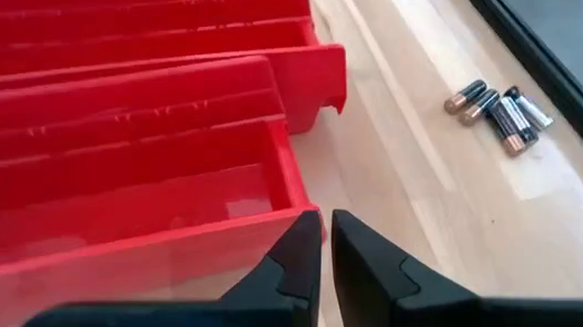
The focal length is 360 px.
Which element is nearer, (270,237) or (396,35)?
(270,237)

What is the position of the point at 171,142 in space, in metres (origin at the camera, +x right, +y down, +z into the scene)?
(-0.080, -0.014, 0.243)

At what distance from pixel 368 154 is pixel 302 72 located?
0.350ft

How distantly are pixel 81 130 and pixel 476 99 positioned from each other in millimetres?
329

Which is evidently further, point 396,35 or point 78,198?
point 396,35

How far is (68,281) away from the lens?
159 millimetres

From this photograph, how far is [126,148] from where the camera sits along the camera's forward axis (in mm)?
235

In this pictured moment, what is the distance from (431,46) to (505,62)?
0.081m

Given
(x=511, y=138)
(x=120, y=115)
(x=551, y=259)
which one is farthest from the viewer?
(x=511, y=138)

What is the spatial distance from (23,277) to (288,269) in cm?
13.5

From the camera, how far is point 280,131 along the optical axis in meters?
0.250

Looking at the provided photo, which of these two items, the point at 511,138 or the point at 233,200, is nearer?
the point at 233,200

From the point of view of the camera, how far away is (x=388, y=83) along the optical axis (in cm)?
35.6

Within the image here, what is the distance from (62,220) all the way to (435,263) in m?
0.268

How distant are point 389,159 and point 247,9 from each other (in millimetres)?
170

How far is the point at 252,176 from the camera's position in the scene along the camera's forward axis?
28.5 centimetres

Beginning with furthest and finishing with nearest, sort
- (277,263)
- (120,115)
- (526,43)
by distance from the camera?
(526,43)
(120,115)
(277,263)

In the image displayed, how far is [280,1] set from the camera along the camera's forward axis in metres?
0.296

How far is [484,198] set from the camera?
296 mm

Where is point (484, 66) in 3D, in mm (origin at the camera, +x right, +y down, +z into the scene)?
(203, -102, 381)

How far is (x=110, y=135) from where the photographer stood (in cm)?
22.3

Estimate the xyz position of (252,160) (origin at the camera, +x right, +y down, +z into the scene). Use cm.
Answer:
(-3.1, -0.2, 28.5)

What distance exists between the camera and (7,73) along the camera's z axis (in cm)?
28.2
